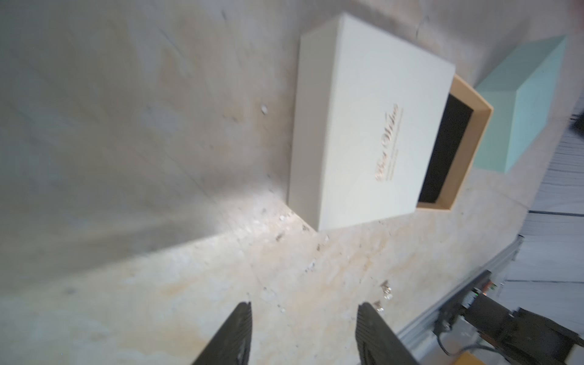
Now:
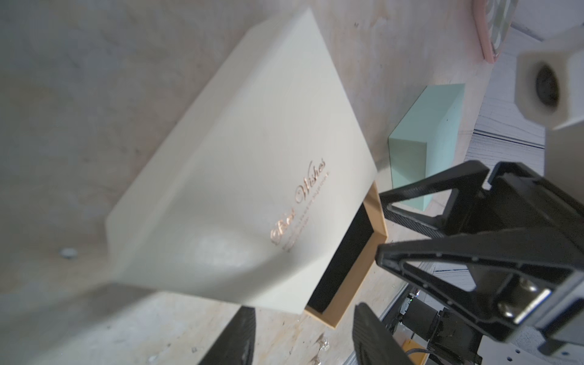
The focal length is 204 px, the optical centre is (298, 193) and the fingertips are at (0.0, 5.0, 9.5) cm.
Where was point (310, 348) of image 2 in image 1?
[375, 289]
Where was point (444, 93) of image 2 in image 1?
[539, 46]
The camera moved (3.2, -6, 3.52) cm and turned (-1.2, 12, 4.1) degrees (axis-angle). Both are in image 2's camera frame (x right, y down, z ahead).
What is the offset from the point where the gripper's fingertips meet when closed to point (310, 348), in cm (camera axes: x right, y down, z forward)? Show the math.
Match in image 1: (375, 289)
Lens distortion: small
Without the rotation = (375, 289) rotated by (1.2, -12, -4.1) degrees = (335, 275)
Shift in y = 275 - 348 = -73 px
Pixels from centre = 275 - 193 = 82 px
Depth = (focal length * move down - pixels from centre * move ahead) / shift = (204 * (-6) - 82 * 3.52) / (-73) = (-1224 - 288.64) / (-73) = -1512.64 / (-73) = 20.7 cm
Right of the camera: about 1.1 cm
Down from the camera: about 14.7 cm
From the fingertips = (right, down, depth) - fingertips = (1.1, 14.7, 20.7) - (0.0, 5.0, 9.5) = (1.1, 9.7, 11.2) cm
Between the fingers? no
